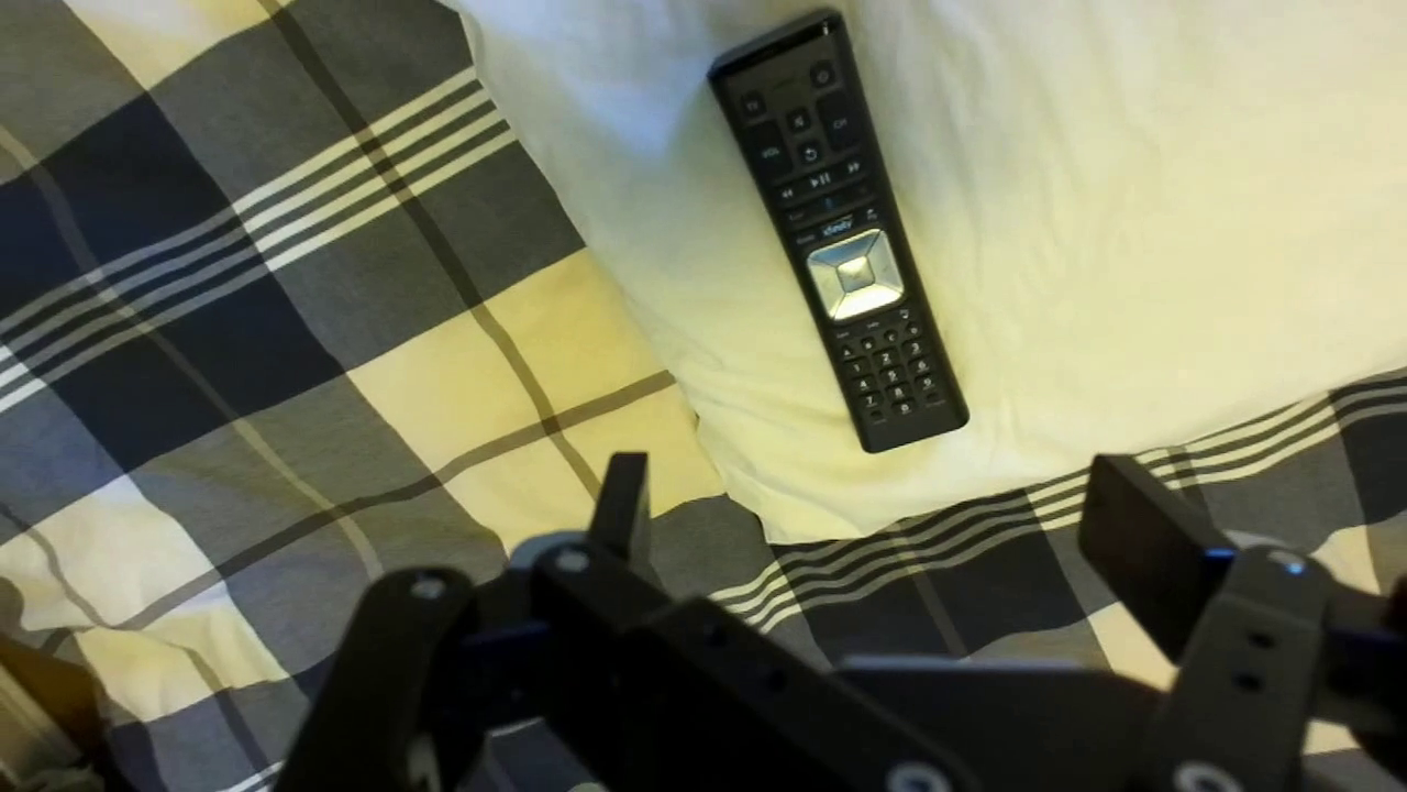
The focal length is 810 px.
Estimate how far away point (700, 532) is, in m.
0.476
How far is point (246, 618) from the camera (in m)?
0.495
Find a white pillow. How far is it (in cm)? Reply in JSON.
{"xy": [1145, 152], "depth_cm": 30.1}
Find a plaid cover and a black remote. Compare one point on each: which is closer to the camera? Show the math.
Plaid cover: at (334, 377), depth ≈ 43.3 cm
Black remote: at (784, 80), depth ≈ 28.8 cm
Comparison: 28.8 < 43.3
Answer: black remote
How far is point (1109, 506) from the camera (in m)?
0.148
